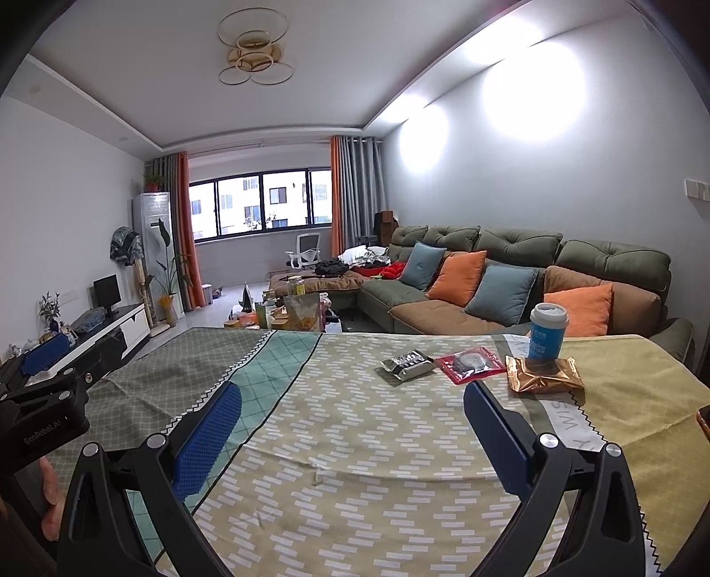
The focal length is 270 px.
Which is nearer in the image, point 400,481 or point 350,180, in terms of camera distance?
point 400,481

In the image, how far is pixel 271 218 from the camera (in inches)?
181.66

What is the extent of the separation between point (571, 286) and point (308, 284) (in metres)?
1.991

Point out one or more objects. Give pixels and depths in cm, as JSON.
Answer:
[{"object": "silver-black packet", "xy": [407, 364], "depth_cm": 32.9}, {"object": "blue paper cup", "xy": [547, 331], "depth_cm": 28.7}, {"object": "red packet", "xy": [471, 363], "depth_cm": 32.6}, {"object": "crumpled gold wrapper", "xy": [545, 376], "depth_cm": 25.1}, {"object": "patterned tablecloth", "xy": [355, 426], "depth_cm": 24.2}]

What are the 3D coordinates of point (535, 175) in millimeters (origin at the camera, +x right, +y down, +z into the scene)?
(1277, -902, 1403)

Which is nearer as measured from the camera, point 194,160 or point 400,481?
point 400,481

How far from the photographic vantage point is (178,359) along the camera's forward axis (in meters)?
0.367

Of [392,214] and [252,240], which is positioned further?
[252,240]

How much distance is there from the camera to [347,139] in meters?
3.372

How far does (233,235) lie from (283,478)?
4896 millimetres

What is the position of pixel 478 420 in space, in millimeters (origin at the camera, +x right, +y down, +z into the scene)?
(47, 42, 87)

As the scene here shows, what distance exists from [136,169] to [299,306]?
3459 millimetres

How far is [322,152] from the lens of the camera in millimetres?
4308

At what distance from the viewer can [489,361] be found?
0.326 metres

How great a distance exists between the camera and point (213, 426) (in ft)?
0.256

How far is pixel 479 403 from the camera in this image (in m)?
0.088

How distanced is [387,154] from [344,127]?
0.746m

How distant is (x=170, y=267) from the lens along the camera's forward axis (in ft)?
9.455
